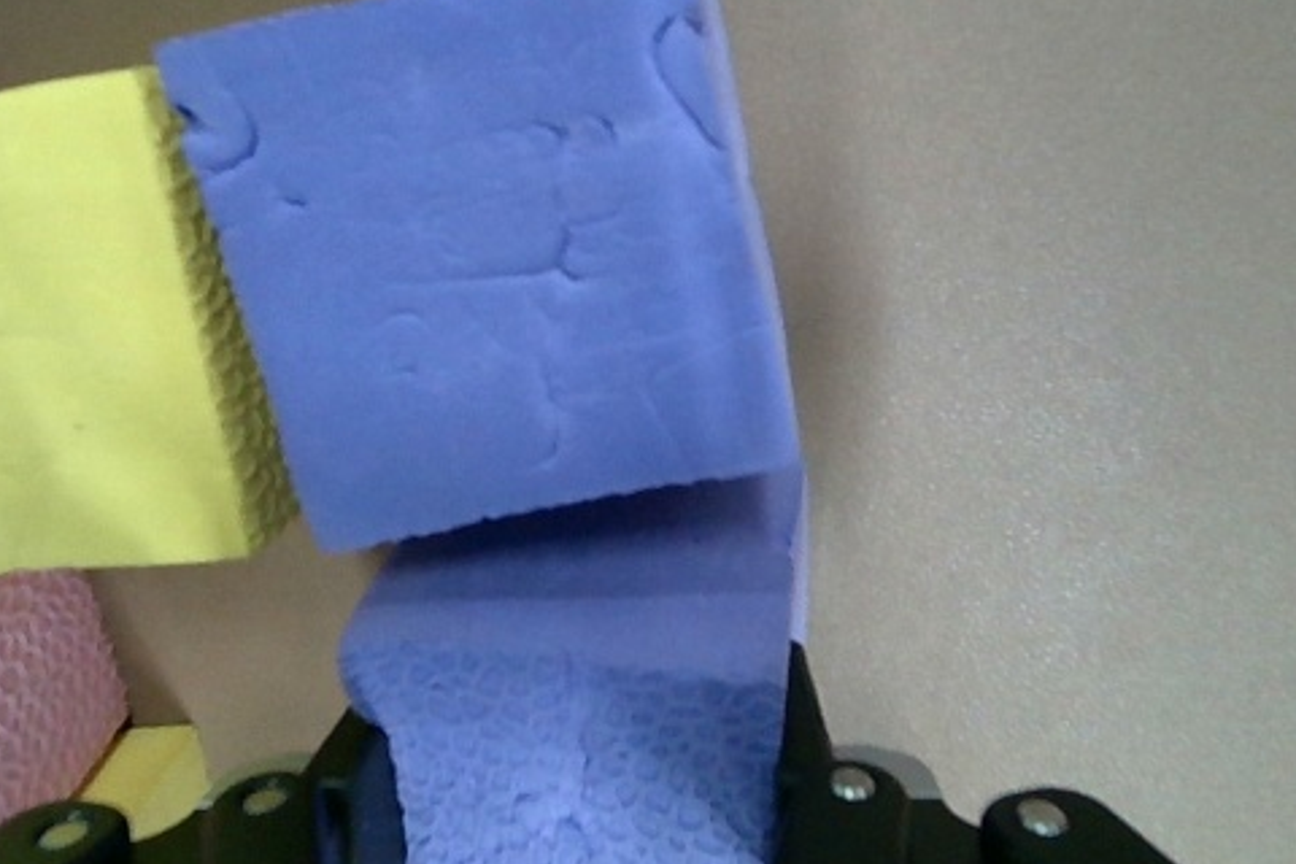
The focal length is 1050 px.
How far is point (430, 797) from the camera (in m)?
0.124
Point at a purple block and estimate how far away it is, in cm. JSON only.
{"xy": [479, 184], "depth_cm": 11.2}
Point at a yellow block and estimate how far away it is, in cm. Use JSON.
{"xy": [28, 390], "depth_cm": 12.2}
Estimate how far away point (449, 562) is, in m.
0.131
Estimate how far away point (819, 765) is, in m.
0.119
